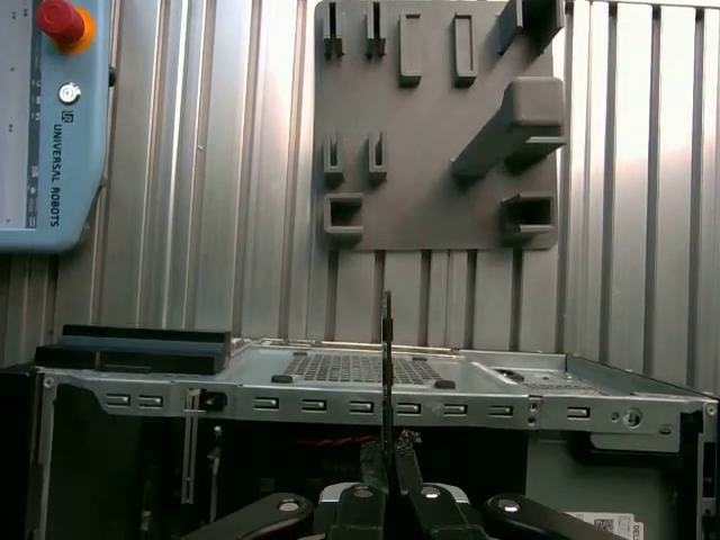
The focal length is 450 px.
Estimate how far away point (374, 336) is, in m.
0.380
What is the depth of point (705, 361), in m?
0.385
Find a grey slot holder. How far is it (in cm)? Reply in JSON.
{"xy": [538, 19], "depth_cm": 37.6}
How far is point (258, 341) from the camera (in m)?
0.353
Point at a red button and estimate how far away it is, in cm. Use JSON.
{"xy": [61, 21], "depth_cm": 32.3}
